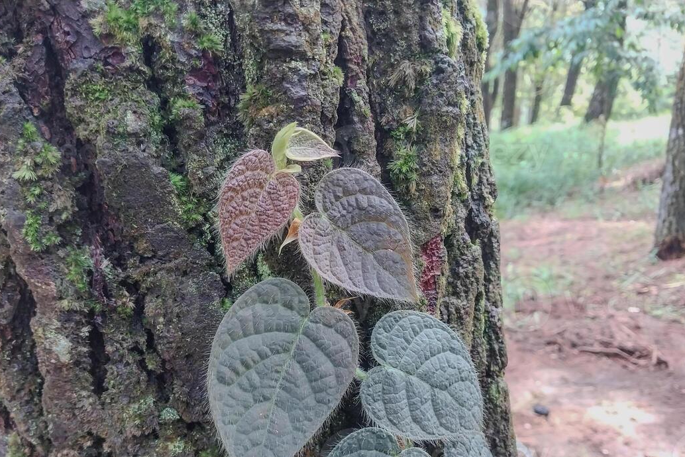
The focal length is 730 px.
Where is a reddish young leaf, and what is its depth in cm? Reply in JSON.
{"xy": [253, 205], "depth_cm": 33.9}
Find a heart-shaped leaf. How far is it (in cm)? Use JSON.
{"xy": [277, 376], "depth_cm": 33.9}
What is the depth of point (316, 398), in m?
0.337
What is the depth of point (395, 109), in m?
0.399
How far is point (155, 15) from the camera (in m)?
0.353
